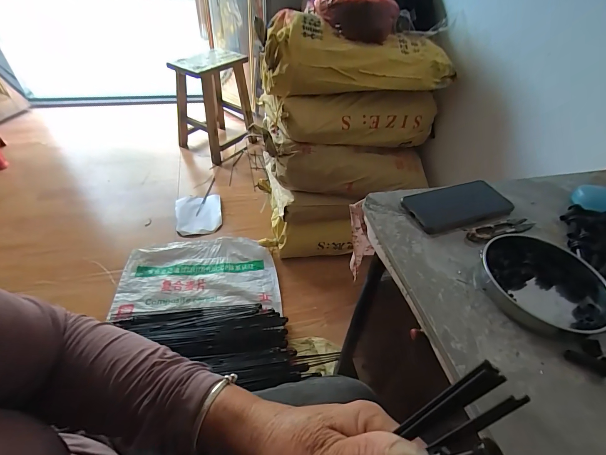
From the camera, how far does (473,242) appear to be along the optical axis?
45.7 centimetres

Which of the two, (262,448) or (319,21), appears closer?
(262,448)

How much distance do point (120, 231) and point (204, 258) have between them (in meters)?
0.52

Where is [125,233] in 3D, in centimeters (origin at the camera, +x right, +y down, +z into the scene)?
(-89.4, 3.0, 159.9)

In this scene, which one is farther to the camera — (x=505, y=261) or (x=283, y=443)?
(x=505, y=261)

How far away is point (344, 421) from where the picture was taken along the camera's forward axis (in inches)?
7.36

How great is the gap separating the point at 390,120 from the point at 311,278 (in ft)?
2.34

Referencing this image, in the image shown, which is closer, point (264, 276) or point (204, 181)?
point (264, 276)

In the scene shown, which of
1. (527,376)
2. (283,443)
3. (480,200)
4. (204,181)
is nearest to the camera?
(283,443)

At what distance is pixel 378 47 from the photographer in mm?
1076

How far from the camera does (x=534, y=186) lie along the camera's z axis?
58.4 centimetres

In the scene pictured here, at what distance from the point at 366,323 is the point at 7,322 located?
0.57 meters

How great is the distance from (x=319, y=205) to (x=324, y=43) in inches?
22.62

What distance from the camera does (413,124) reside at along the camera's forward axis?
1.25 m

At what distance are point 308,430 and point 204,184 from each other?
197.2 cm

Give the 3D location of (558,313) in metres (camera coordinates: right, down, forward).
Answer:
(0.303, 0.103, 0.377)

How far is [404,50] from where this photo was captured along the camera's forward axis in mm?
1176

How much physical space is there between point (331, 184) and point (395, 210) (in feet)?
2.50

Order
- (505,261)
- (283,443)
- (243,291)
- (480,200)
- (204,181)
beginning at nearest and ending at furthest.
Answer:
(283,443)
(505,261)
(480,200)
(243,291)
(204,181)

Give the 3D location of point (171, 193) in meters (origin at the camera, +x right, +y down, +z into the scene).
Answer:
(-0.745, -0.192, 1.802)

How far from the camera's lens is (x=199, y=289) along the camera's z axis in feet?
4.25

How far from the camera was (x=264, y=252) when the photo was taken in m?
1.43

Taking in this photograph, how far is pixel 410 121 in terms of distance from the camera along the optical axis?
123.3 cm
